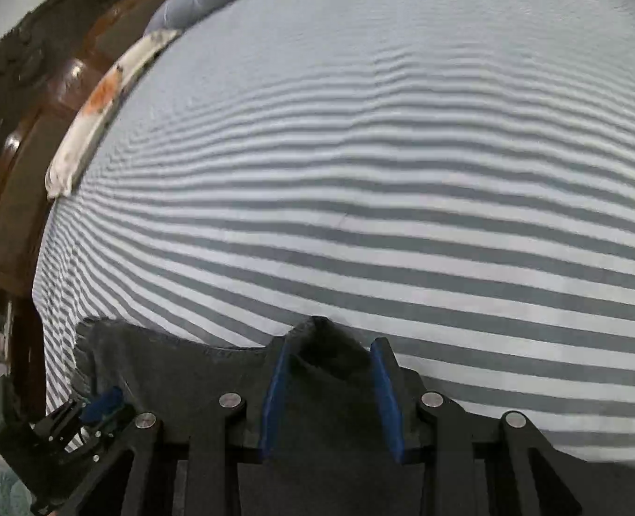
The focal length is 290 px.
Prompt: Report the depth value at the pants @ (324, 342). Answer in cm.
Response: 15.3 centimetres.

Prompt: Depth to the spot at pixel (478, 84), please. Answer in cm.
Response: 16.6 centimetres.

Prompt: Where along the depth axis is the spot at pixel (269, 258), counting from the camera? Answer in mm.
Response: 196 millimetres.

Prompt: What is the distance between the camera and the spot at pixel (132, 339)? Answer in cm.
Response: 23.6 centimetres.

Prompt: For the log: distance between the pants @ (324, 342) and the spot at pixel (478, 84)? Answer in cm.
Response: 21.6 centimetres.

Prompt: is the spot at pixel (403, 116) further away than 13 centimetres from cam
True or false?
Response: True.

